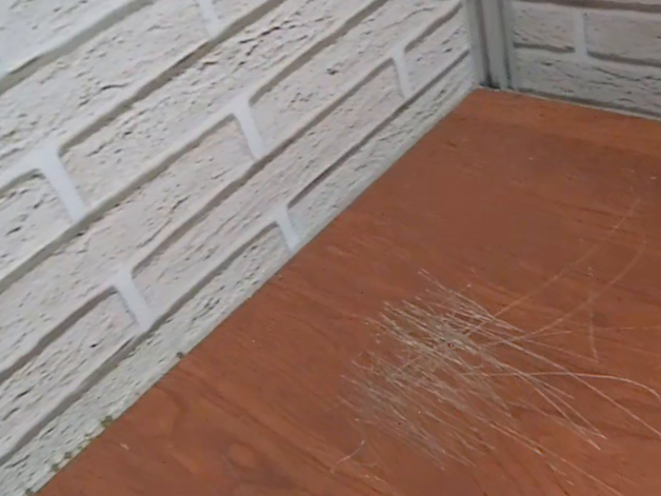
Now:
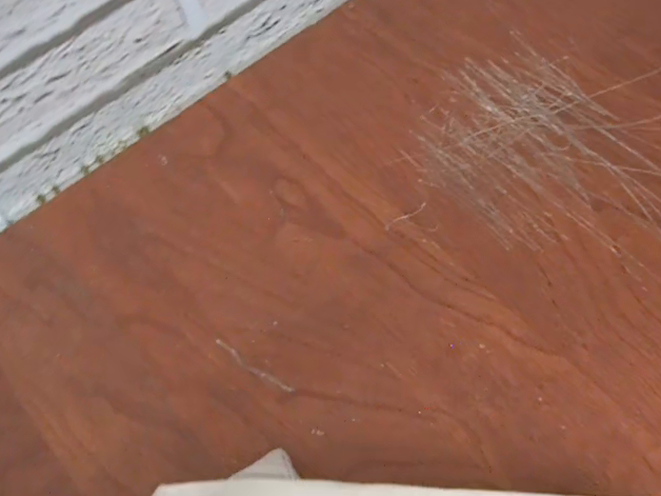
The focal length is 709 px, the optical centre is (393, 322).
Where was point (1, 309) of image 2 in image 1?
out of view
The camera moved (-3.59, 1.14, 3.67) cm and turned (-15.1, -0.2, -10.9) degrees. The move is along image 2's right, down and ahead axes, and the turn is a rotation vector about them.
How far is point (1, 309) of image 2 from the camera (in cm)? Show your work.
In image 1: out of view, so can't triangulate
Depth: about 39.5 cm
